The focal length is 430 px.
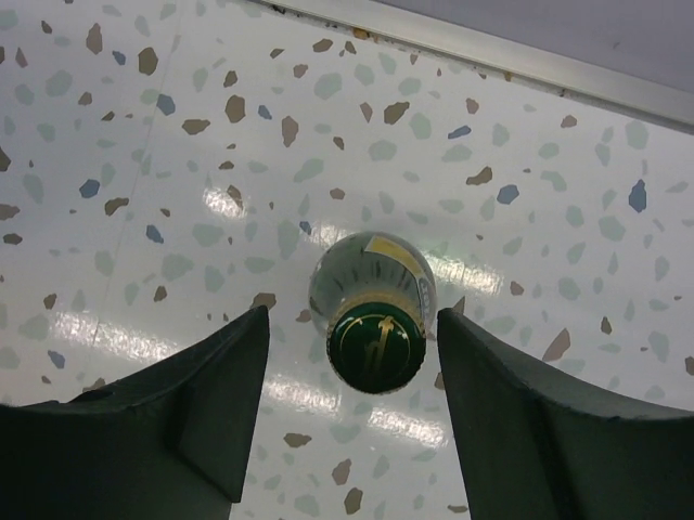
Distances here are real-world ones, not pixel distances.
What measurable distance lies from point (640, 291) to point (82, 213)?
398 mm

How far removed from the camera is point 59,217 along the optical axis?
30.4 centimetres

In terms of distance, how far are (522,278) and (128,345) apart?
0.28 metres

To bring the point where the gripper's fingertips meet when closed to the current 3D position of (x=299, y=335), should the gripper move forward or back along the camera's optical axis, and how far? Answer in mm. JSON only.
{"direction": "forward", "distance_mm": 153}

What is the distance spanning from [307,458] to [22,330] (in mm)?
229

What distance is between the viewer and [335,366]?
0.373 ft

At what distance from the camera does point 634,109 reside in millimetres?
289

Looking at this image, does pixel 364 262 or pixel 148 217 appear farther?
pixel 148 217

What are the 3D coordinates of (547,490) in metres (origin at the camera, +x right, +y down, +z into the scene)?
(0.030, 0.035, 0.066)

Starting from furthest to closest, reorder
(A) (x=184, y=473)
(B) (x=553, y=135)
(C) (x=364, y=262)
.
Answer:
(B) (x=553, y=135), (C) (x=364, y=262), (A) (x=184, y=473)

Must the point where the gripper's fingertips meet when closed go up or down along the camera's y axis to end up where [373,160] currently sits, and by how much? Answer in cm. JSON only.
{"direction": "up", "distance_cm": 9.1}

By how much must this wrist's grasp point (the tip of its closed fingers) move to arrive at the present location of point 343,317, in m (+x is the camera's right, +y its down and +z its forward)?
(-0.002, -0.004, -0.034)

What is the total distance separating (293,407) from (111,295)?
154 millimetres

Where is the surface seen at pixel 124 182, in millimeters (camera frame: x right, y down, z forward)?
(-165, -60, 301)

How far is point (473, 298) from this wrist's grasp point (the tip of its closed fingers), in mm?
170

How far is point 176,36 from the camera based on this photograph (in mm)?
295

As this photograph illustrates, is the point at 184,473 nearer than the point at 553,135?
Yes

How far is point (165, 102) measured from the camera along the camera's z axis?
0.976ft

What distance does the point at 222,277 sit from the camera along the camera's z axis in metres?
0.30

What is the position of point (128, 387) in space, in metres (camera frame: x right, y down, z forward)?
(-0.043, 0.023, 0.080)

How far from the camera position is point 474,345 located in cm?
10.6

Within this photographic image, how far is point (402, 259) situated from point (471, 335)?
63mm

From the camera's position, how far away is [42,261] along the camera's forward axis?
0.31 metres

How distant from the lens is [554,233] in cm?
29.4

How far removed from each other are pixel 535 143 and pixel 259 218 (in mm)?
197

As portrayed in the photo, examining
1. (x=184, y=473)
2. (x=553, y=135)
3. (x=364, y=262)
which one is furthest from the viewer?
(x=553, y=135)

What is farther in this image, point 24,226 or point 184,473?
point 24,226
